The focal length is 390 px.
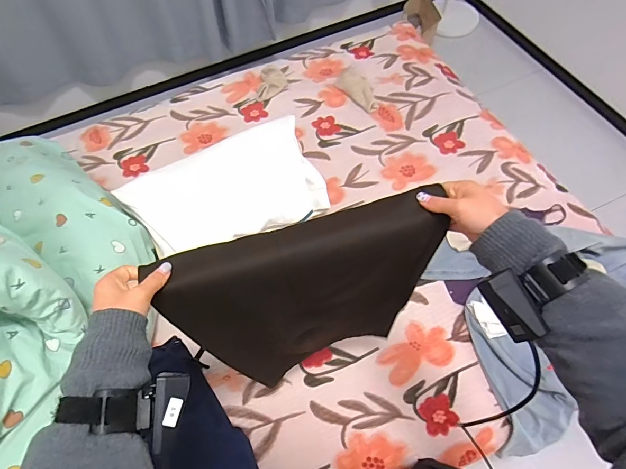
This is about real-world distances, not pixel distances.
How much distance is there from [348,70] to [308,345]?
3.636 feet

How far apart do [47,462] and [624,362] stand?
467 mm

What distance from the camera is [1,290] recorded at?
67.1 centimetres

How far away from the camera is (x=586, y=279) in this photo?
373 millimetres

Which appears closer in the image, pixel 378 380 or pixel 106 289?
pixel 106 289

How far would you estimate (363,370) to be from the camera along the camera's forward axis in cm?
99.0

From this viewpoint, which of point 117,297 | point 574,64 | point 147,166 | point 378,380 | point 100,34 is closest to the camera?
point 117,297

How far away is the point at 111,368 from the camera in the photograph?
1.028 feet

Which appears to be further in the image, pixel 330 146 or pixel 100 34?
pixel 100 34

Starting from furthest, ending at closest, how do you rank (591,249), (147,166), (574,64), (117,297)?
(574,64)
(147,166)
(591,249)
(117,297)

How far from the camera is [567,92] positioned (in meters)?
2.103

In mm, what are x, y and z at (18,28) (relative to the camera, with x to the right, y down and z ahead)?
(-1164, -805, 1556)

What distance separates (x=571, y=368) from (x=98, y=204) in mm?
1000

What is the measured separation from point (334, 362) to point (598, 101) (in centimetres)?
193.2

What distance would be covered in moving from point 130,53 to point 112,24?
148 mm

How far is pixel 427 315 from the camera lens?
1062 millimetres

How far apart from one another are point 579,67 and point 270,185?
1.856 m

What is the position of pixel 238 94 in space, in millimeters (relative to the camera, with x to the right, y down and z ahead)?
(-278, -513, 1478)

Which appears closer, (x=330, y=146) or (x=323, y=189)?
(x=323, y=189)

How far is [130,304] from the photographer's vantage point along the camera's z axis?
14.17 inches

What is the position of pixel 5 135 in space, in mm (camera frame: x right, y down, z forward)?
(-1422, -451, 1784)

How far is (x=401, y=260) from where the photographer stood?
53.5 cm

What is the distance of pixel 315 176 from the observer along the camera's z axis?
1.115 meters
